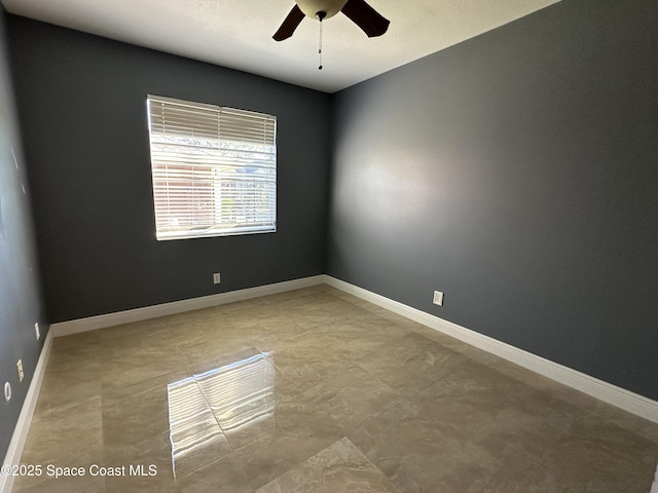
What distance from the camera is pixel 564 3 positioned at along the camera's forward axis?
6.47 ft

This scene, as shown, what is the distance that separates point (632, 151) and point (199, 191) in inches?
138

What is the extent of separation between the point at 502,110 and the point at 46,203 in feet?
12.3

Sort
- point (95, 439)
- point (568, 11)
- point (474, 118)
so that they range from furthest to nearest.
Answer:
point (474, 118) > point (568, 11) > point (95, 439)

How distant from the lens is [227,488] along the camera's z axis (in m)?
1.34

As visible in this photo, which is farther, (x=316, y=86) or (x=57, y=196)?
(x=316, y=86)

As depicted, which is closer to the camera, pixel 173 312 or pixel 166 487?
pixel 166 487

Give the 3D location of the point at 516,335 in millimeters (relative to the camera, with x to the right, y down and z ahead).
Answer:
(1488, 705, 2402)

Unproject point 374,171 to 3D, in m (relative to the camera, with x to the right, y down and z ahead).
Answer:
(0.53, -0.88, 3.51)

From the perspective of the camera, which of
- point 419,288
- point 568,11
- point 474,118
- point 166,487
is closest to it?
point 166,487

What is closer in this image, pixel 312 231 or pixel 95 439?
pixel 95 439

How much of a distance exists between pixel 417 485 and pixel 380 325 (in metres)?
1.72

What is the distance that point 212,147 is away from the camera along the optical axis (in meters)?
3.25

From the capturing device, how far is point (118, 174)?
2.78m

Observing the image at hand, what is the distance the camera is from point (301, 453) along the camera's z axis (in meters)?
1.53

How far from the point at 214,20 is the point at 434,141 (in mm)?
2070

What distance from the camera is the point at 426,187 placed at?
9.77ft

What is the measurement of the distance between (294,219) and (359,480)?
9.95ft

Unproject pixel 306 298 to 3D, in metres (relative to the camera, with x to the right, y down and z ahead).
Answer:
(-0.28, 0.65, 3.79)

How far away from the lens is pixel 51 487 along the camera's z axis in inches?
52.3

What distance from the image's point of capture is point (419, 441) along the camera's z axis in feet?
5.35

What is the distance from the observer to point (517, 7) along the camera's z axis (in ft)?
6.77

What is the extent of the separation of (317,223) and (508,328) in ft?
8.49
